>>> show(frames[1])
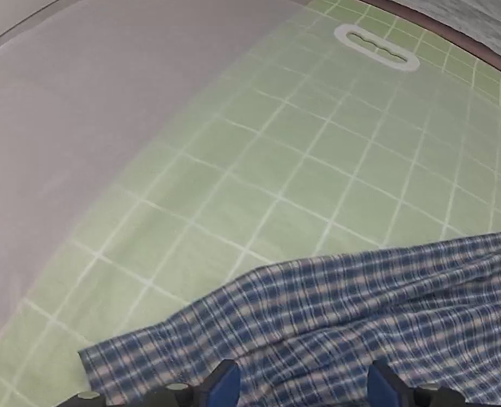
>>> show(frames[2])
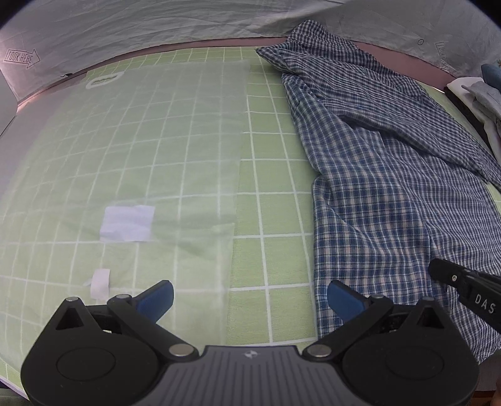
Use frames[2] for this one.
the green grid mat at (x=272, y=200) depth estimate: 22.5 cm
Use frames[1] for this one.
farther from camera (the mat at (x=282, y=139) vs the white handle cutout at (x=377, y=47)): the white handle cutout
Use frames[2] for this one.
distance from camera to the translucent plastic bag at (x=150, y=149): 25.7 cm
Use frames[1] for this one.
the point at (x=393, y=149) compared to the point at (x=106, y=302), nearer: the point at (x=106, y=302)
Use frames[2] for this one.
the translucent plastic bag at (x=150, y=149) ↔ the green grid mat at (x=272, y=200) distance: 16.1 cm
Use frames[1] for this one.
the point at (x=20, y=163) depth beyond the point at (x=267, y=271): 4.9 cm
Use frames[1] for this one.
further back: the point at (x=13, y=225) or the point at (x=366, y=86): the point at (x=366, y=86)
